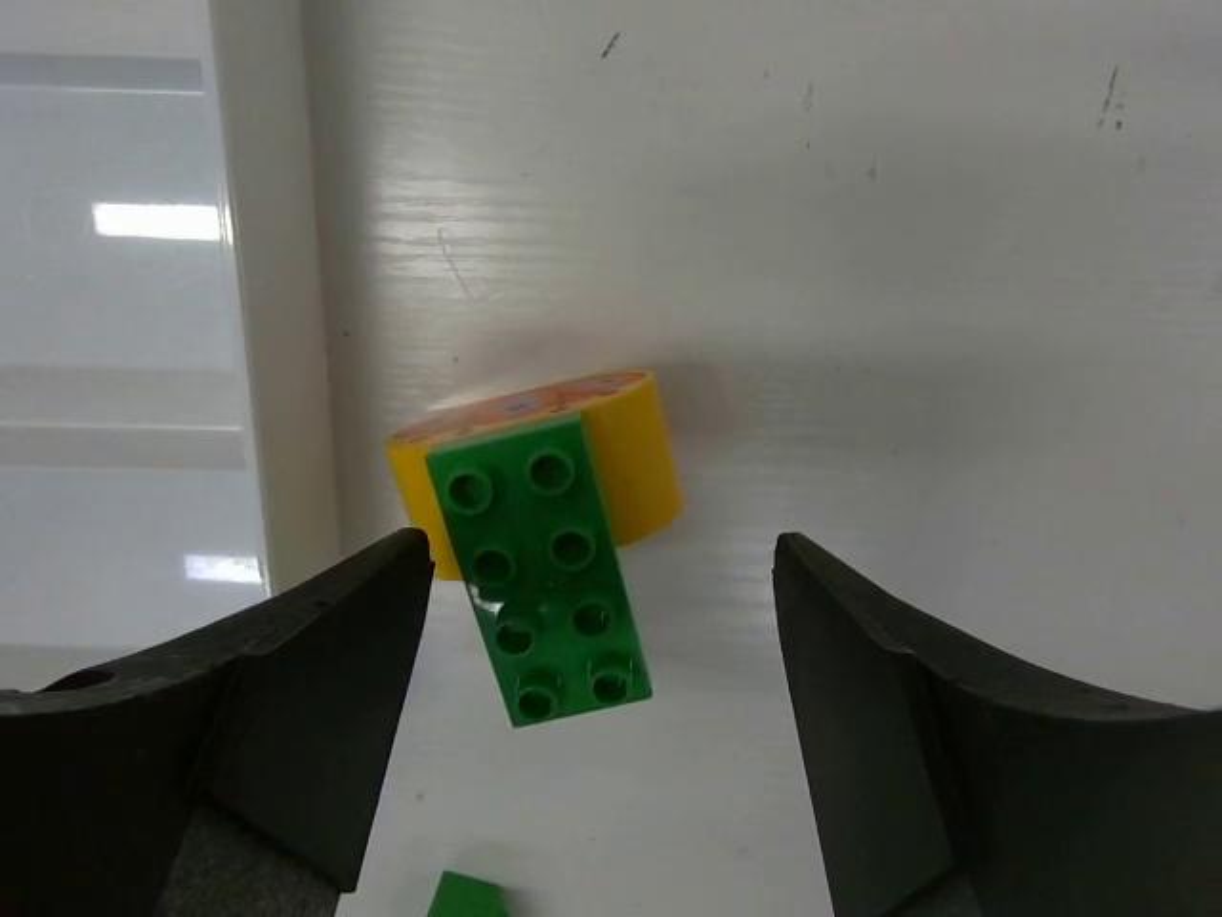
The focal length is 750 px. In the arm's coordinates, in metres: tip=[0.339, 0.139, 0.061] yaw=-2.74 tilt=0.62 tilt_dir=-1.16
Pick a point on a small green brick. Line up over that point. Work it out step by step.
Small green brick: at (520, 501)
Where the gripper would land: (598, 549)
Error right in the image ≈ -0.014 m
Error up in the image ≈ 0.013 m
Image right, in the arm's axes = (cos(yaw), sin(yaw)) = (cos(-2.74), sin(-2.74)) = (-0.920, -0.391)
Image up, in the arm's axes = (-sin(yaw), cos(yaw)) = (0.391, -0.920)
Move = error right × image right + error up × image up = -0.014 × (-0.920, -0.391) + 0.013 × (0.391, -0.920) = (0.018, -0.006) m
Target = tip + move = (0.339, 0.139) + (0.018, -0.006) = (0.357, 0.133) m
Distance to move = √(0.018² + (-0.006)²) = 0.019 m
Lined up before the move (within 0.02 m)? 0.019 < 0.02, so yes
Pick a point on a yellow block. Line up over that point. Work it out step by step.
Yellow block: at (617, 402)
Where the gripper would land: (598, 549)
Error right in the image ≈ 0.004 m
Error up in the image ≈ 0.030 m
Image right, in the arm's axes = (cos(yaw), sin(yaw)) = (cos(-2.74), sin(-2.74)) = (-0.920, -0.391)
Image up, in the arm's axes = (-sin(yaw), cos(yaw)) = (0.391, -0.920)
Move = error right × image right + error up × image up = 0.004 × (-0.920, -0.391) + 0.030 × (0.391, -0.920) = (0.008, -0.029) m
Target = tip + move = (0.339, 0.139) + (0.008, -0.029) = (0.347, 0.110) m
Distance to move = √(0.008² + (-0.029)²) = 0.030 m
Lined up before the move (within 0.02 m)? 0.030 ≥ 0.02, so no
